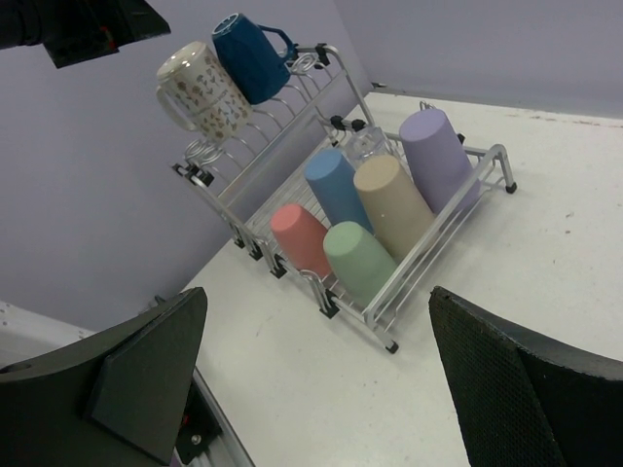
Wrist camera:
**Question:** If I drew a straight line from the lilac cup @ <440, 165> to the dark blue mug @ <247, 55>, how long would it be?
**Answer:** 31.2 cm

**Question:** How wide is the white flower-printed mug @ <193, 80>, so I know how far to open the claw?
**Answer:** 10.4 cm

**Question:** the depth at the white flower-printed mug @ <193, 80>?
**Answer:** 50.7 cm

